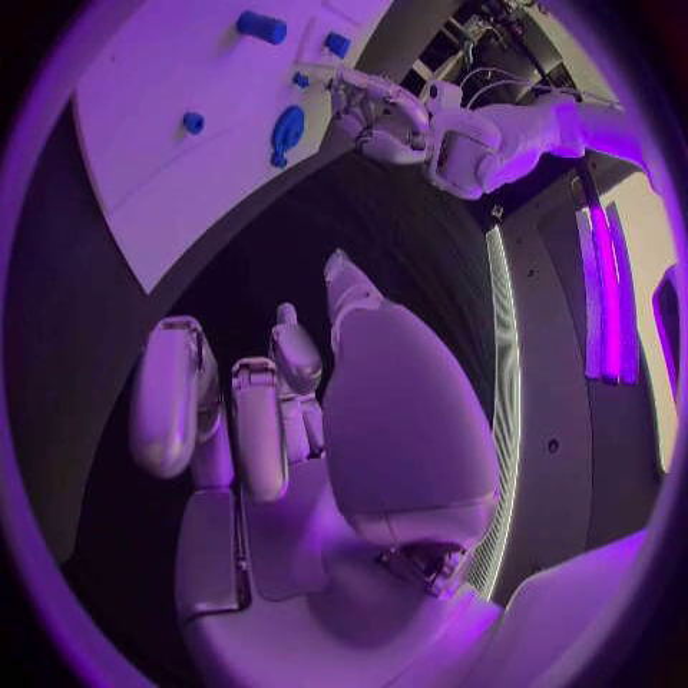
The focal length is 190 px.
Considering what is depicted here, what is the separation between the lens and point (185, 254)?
0.200m

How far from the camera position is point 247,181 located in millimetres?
216

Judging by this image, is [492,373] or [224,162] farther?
[492,373]

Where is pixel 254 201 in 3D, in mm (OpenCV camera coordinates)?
(-153, -209, 297)

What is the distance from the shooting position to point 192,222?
0.169 m

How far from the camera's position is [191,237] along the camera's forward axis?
18.1 centimetres

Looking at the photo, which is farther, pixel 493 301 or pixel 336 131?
pixel 493 301

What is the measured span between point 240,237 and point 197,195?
0.161 metres

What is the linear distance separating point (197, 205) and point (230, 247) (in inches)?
5.30

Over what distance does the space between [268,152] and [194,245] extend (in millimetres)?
148

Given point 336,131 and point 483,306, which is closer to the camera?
point 336,131

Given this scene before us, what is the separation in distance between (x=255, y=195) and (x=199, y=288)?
0.164 m

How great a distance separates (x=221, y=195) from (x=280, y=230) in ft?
0.608

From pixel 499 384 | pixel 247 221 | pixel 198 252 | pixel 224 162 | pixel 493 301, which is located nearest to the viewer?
pixel 224 162

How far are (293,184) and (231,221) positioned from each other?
0.693ft

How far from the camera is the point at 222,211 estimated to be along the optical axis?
0.211 m

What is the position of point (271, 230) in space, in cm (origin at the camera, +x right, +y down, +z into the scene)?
(-13.5, -18.5, 35.2)

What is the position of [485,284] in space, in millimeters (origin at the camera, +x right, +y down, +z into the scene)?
(1402, -455, 1498)

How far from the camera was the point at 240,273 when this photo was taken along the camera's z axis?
0.990 feet

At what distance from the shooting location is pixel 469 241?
5.182ft

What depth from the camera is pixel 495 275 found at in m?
1.679

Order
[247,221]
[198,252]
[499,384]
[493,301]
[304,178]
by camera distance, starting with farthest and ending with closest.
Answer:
[493,301]
[499,384]
[304,178]
[247,221]
[198,252]

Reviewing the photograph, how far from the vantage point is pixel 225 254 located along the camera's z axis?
284mm
